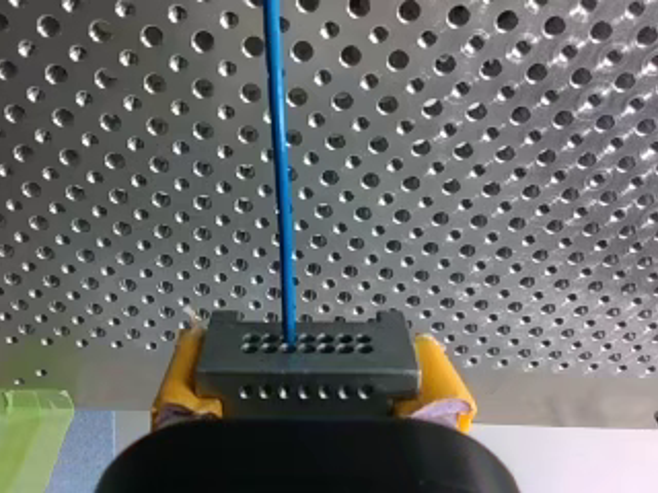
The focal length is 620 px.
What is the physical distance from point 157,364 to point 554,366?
10.03 inches

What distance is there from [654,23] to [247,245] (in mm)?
207

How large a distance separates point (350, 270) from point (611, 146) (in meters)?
0.142

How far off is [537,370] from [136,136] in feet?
0.953

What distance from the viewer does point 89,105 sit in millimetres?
266

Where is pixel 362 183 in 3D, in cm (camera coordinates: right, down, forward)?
(1.7, -3.1, 30.5)

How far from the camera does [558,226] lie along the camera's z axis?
331 mm

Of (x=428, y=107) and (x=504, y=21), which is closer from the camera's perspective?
(x=504, y=21)

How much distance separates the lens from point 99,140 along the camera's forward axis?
0.912ft

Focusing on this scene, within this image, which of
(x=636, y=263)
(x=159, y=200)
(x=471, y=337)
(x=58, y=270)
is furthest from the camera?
(x=471, y=337)

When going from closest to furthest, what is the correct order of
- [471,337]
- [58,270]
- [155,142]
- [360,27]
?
[360,27], [155,142], [58,270], [471,337]

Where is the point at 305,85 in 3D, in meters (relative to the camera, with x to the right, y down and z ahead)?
(-0.010, -0.069, 0.268)

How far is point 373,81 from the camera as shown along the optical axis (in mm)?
271

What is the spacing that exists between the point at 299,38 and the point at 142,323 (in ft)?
0.632

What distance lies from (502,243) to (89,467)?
0.411 meters

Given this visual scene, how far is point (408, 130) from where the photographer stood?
0.940 feet

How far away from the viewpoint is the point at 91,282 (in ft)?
1.107

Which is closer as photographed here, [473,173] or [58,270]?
[473,173]

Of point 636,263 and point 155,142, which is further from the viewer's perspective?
point 636,263

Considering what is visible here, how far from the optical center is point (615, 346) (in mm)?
398

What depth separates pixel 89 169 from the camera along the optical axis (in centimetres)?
28.7

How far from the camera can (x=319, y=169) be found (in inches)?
11.67

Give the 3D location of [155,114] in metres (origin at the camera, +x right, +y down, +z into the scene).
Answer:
(-0.076, -0.058, 0.271)
